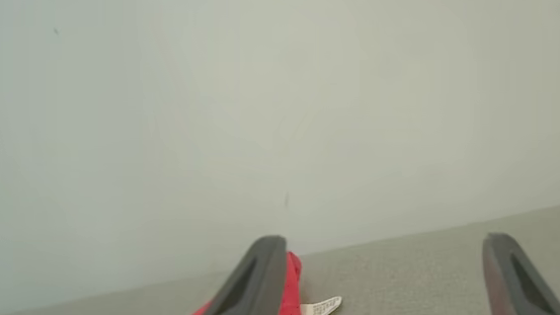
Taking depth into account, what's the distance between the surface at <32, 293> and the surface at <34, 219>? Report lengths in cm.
~11 centimeters

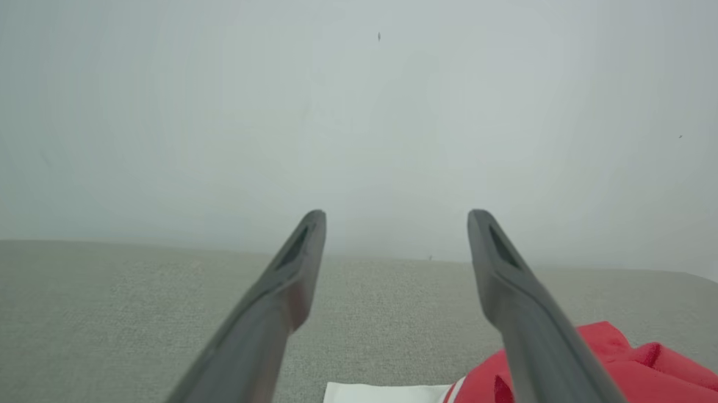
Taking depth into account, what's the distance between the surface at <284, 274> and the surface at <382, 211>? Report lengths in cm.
~47 centimeters

